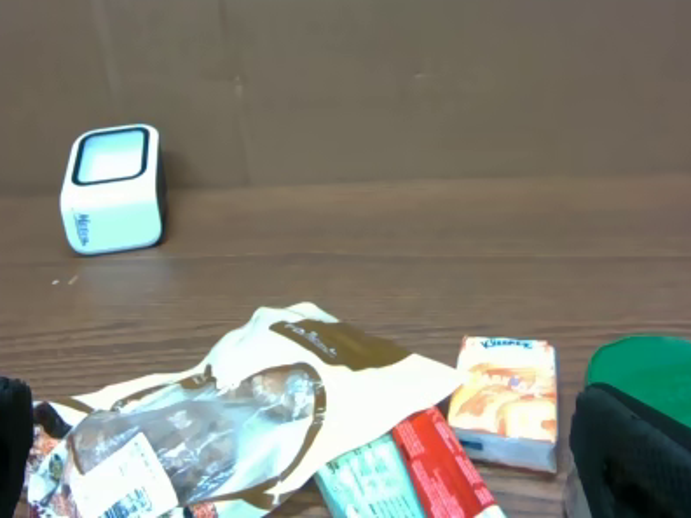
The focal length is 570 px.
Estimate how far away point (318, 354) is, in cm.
32.4
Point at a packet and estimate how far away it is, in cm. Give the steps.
Pixel: (505, 398)
Opposite edges: (451, 401), (556, 406)
Size in the image = √((556 - 451)² + (406 - 401)²) = 105 px
Real size ≈ 5.2 cm
Distance from the camera = focal length × real size / size in the image = 570 × 5.2 / 105 = 28.2 cm
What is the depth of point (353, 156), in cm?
62.3
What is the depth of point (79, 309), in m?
0.458
